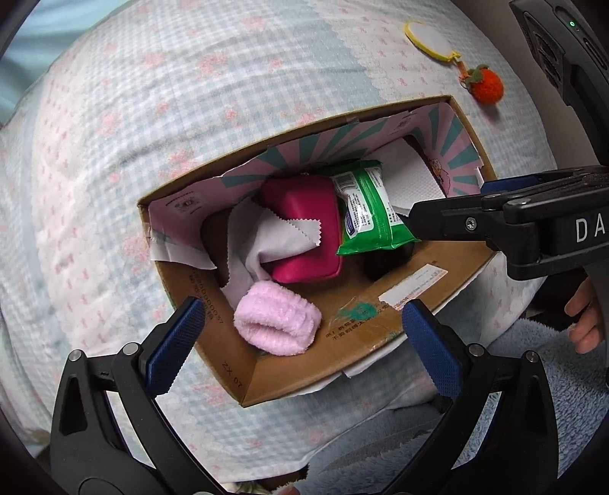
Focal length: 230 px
For the log: distance between the point at x=319, y=320 and the point at x=147, y=158? Answer in centimeters. -> 26.8
The point at x=319, y=320 or the point at x=329, y=166: which one is nearer the camera? -> point at x=319, y=320
Please compute the straight-line distance between the point at x=272, y=110 and the point at x=329, y=166. Answer in centimeters. -> 10.0
How much more remote from the camera is the point at x=147, y=158 than the point at x=176, y=291? Answer in centimeters. -> 8.6
Report the depth value at the point at x=350, y=89. Answer in centimeters. -> 27.0
What distance is the point at x=272, y=110 from the camera at? Answer in centimeters. -> 25.3
Distance of the point at x=182, y=146 from the lens? Answer in centimeters. -> 23.6
